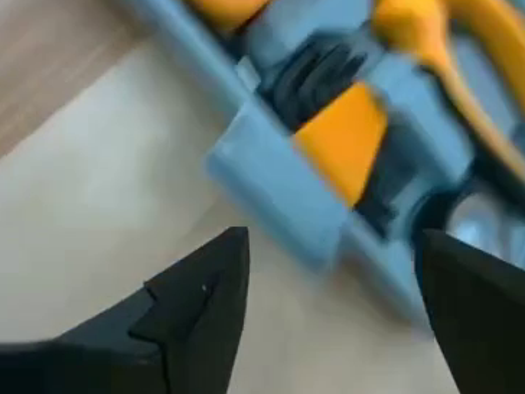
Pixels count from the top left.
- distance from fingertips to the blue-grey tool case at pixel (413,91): 6 cm.
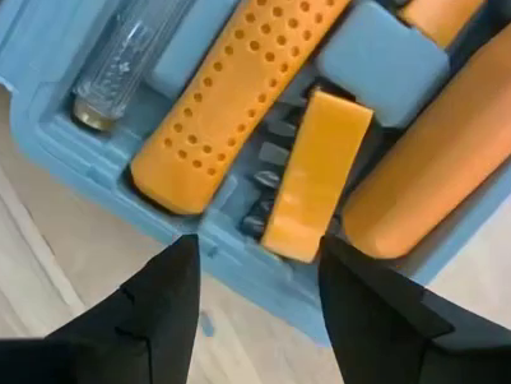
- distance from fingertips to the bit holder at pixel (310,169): 3 cm.
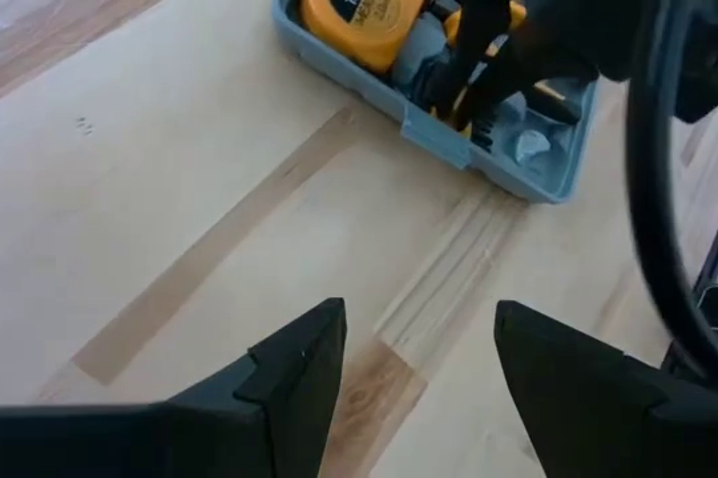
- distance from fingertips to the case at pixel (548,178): 21 cm.
